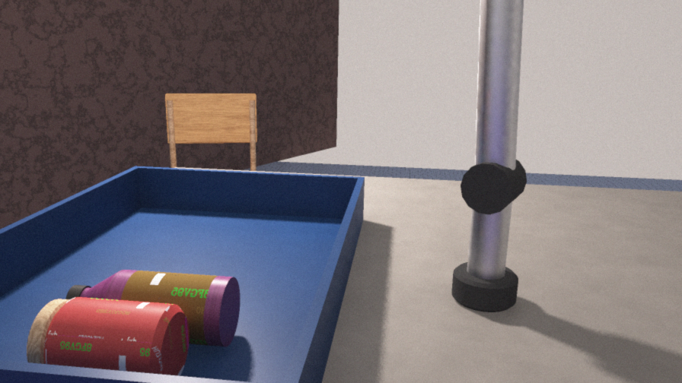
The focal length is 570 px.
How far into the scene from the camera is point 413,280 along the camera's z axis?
72.7 centimetres

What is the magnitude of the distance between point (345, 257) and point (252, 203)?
33.2 centimetres

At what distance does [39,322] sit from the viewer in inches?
18.43

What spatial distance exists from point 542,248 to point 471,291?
25.5 cm

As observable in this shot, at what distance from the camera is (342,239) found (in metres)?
0.649

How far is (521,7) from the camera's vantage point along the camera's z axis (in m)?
0.580

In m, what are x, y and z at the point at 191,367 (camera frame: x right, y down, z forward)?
(-0.138, 0.162, 0.522)

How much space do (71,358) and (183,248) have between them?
0.360 m

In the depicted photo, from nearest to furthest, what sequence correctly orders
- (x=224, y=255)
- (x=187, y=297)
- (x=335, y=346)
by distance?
(x=187, y=297)
(x=335, y=346)
(x=224, y=255)

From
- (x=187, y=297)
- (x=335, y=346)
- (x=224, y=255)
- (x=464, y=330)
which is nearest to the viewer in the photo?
(x=187, y=297)

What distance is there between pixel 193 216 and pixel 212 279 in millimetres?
422

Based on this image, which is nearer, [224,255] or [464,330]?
[464,330]

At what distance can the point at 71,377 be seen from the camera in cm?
38.3

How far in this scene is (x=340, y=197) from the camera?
3.100 ft

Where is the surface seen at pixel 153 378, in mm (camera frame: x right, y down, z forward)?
(-127, 126, 382)

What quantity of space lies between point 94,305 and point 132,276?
74 mm

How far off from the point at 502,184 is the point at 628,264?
31.9 centimetres

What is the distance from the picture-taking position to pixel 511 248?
842mm

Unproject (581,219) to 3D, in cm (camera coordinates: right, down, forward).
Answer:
(42.0, 4.9, 98.9)

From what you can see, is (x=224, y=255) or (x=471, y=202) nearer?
(x=471, y=202)

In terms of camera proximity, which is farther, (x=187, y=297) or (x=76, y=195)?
(x=76, y=195)

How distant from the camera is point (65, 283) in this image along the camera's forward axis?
2.258ft

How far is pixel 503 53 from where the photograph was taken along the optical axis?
23.00 inches
